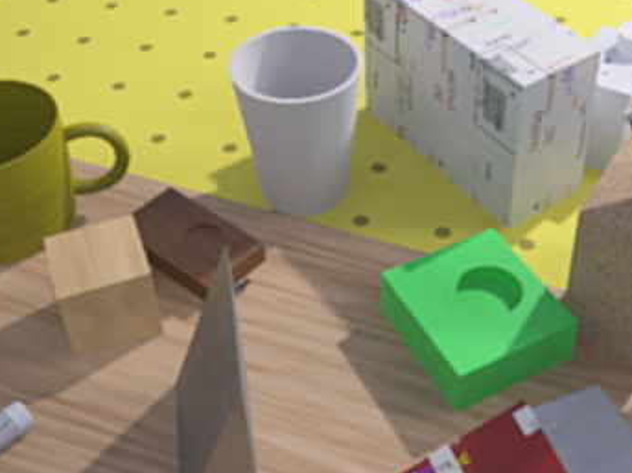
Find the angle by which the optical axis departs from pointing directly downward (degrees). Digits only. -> 46
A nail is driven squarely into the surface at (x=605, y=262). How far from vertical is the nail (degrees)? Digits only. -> 90
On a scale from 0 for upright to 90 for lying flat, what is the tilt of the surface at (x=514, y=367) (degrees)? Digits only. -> 0
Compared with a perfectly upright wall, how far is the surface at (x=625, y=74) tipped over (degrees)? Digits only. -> 90
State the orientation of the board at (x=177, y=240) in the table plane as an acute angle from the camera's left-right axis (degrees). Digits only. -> 42
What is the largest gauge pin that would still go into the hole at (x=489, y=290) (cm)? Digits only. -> 4
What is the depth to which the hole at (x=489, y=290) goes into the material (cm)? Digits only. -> 1
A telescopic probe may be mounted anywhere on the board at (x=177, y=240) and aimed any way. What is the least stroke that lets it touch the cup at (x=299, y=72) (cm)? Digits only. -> 4
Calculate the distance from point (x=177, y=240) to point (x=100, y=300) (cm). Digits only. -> 8
